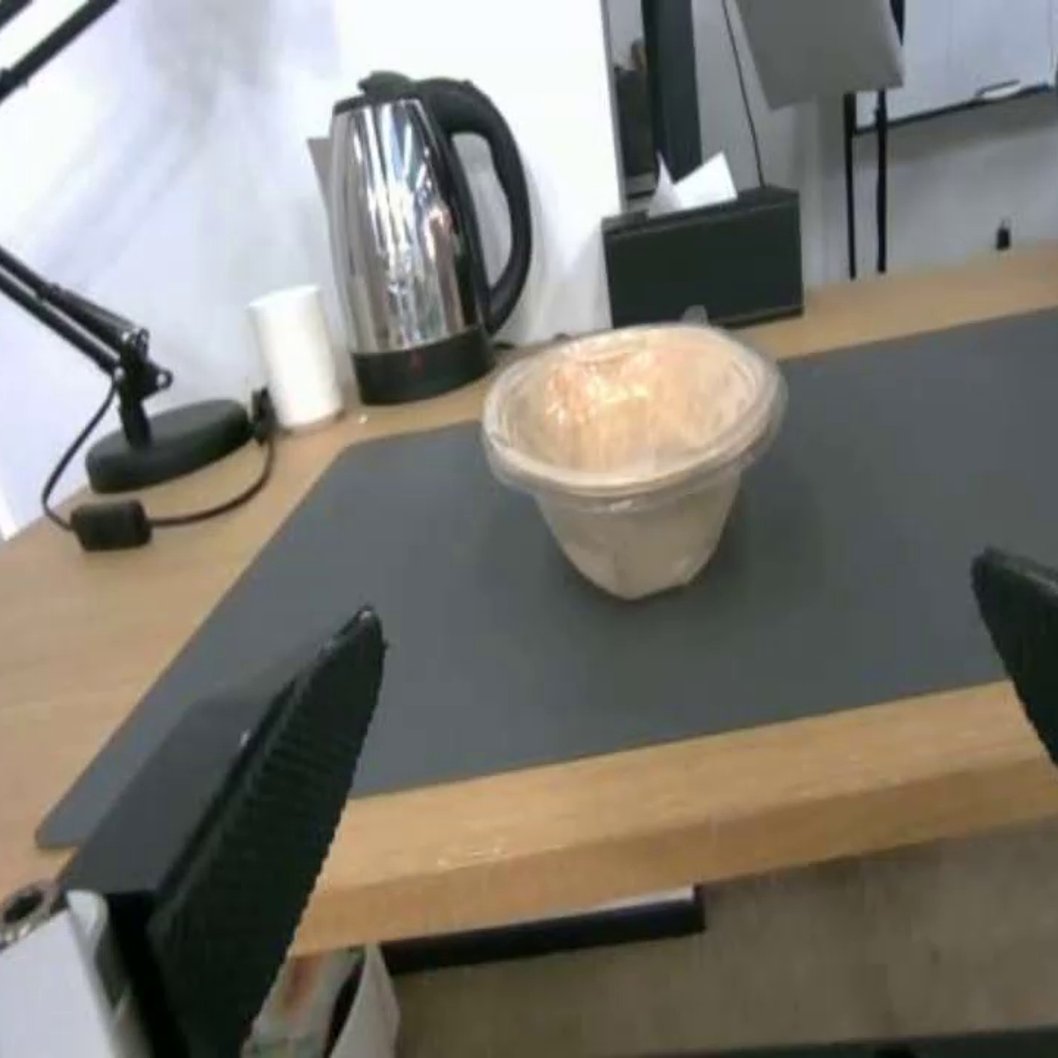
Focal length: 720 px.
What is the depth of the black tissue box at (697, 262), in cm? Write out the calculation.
Physical size ≈ 19.5 cm
Opposite edges: (607, 273), (800, 250)
Size in the image = √((800 − 607)² + (273 − 250)²) = 194 px
Distance = focal length × physical size ÷ size in the image = 720 × 19.5 ÷ 194 = 72.4 cm
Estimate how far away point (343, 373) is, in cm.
80.4
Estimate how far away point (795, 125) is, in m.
2.574
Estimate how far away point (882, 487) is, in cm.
39.1
